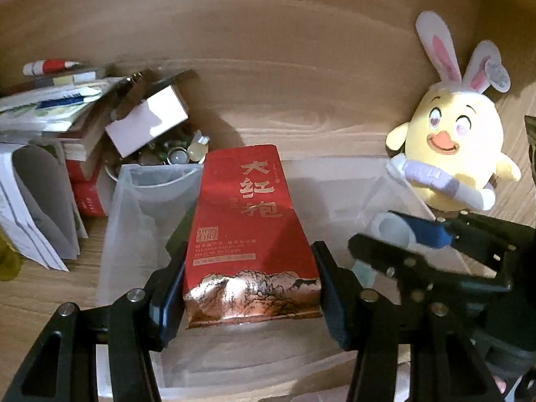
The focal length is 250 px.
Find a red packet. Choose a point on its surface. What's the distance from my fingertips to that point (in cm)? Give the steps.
Where the fingertips would meet: at (252, 248), depth ≈ 13.1 cm
Red packet: at (250, 261), depth ≈ 9.6 cm
Forward = object depth - fingertip depth = 9.6 - 13.1 = -3.5 cm
Right of the fingertips ≈ -0.1 cm
Down from the fingertips ≈ -0.4 cm
Distance = √(forward² + right² + down²) = √((-3.5)² + (-0.1)² + (-0.4)²) = 3.5 cm
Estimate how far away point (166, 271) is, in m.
0.091
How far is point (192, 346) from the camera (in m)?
0.153
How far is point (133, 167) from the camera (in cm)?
18.1
